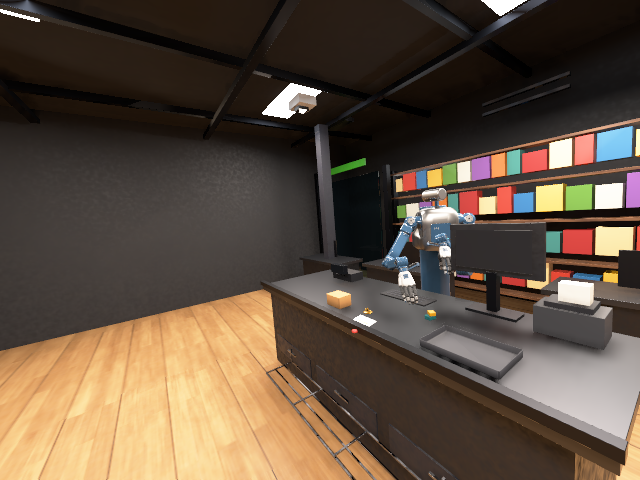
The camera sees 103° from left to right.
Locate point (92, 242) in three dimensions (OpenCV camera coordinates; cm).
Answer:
(-388.1, 4.3, 431.9)

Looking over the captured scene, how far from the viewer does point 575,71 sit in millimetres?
3394

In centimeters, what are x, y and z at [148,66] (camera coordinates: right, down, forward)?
(-208.4, -210.9, 307.7)

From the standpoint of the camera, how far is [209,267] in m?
5.376

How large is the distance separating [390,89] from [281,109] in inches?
72.35

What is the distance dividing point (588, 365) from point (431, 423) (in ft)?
2.424

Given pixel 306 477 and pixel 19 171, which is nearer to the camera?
pixel 306 477

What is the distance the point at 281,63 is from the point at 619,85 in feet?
13.704

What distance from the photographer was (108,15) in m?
2.310

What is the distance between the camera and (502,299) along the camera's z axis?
427.8 cm

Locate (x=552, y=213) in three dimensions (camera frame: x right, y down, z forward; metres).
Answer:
(3.447, -0.393, 3.754)

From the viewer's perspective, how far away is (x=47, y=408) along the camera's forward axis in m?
2.434

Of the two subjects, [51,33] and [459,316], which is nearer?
[459,316]

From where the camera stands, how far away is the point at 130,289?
4.634 meters

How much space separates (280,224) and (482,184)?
4.285m

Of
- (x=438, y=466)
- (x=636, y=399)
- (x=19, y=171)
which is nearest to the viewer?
(x=636, y=399)

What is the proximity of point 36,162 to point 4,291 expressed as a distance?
2.002 meters

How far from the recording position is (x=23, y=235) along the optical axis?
12.708ft

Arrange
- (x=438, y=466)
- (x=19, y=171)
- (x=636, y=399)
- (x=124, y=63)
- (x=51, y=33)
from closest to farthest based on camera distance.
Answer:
(x=636, y=399), (x=438, y=466), (x=51, y=33), (x=124, y=63), (x=19, y=171)

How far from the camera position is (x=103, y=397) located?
253.3 cm

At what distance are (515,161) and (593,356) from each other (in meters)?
2.899

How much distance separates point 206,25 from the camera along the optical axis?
2.514m

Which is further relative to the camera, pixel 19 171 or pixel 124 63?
pixel 19 171
